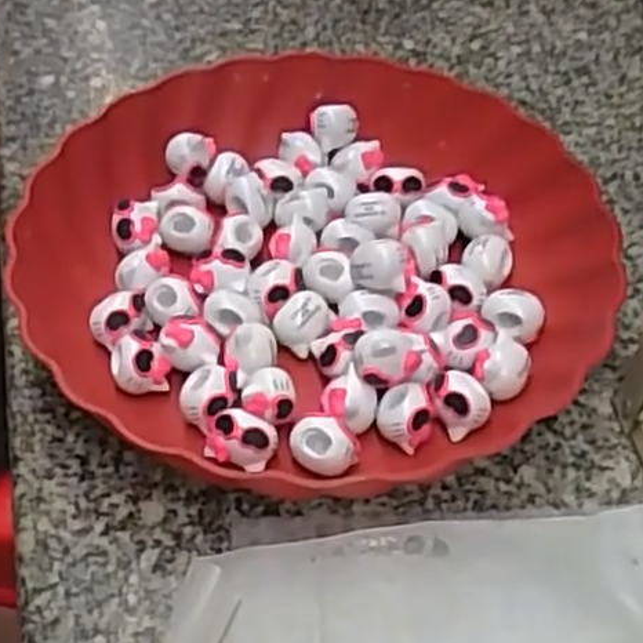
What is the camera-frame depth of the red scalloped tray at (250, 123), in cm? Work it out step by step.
Edges: (6, 275), (626, 275)
Real size parallel to the image plane ≈ 26.7 cm
Size in pixels = 626 - 6 = 620 px
Focal length ≈ 930 px
Depth = focal length · real size / size in pixels = 930 · 26.7 / 620 = 40.0 cm
